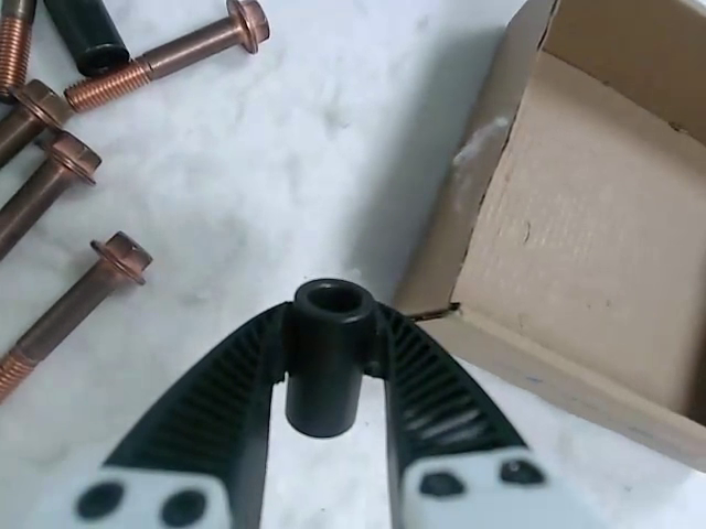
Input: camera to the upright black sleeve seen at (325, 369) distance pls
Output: Somewhere near 12.0 centimetres.
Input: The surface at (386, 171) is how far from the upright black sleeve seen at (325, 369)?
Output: I'd say 9.8 centimetres.
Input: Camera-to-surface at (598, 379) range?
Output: I'd estimate 14.3 centimetres.
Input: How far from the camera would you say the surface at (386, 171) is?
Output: Close to 19.4 centimetres.
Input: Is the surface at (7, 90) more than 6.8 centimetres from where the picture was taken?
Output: yes
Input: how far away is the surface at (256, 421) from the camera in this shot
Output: 9.4 centimetres, roughly.
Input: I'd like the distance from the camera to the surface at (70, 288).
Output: It's roughly 16.1 centimetres from the lens.
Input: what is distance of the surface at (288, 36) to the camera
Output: Somewhere near 19.8 centimetres.
